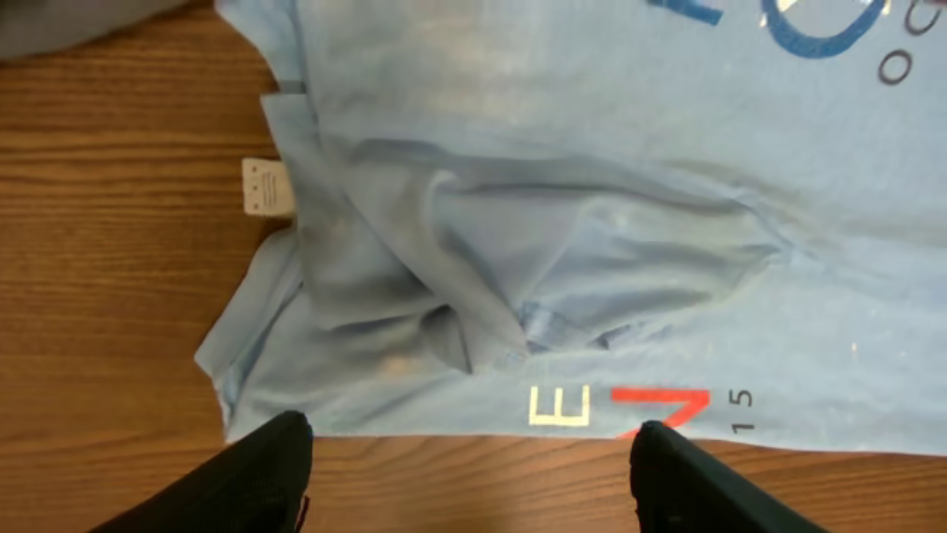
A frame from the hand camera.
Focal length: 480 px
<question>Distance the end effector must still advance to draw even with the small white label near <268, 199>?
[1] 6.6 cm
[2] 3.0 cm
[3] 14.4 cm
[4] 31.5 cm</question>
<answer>3</answer>
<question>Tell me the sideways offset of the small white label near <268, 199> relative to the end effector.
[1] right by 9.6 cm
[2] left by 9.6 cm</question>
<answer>2</answer>
